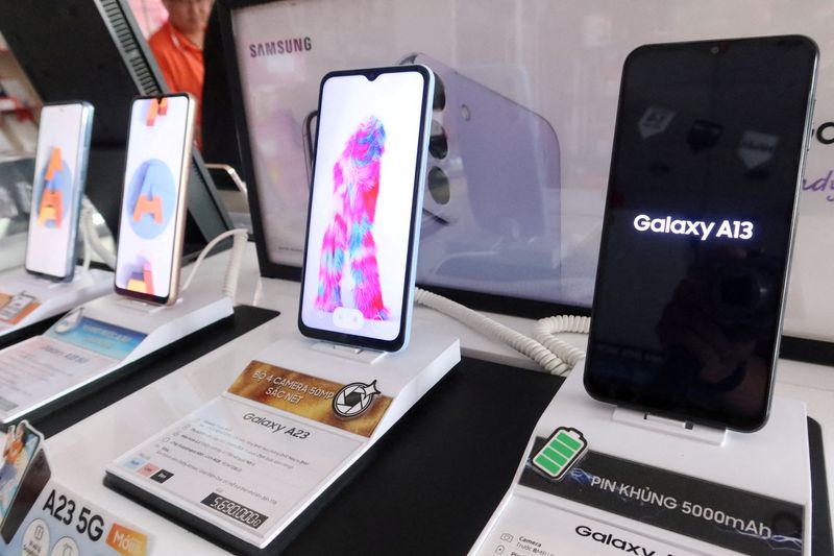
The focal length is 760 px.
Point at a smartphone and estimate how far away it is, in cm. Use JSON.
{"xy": [700, 227], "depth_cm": 32.5}
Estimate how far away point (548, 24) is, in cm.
44.2
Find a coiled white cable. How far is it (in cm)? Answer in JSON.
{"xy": [499, 332], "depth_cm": 46.7}
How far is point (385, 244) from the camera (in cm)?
40.9
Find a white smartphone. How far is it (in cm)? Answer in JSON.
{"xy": [365, 207], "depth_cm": 41.6}
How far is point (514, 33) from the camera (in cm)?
45.5
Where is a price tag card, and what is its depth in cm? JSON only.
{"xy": [258, 449], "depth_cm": 36.3}
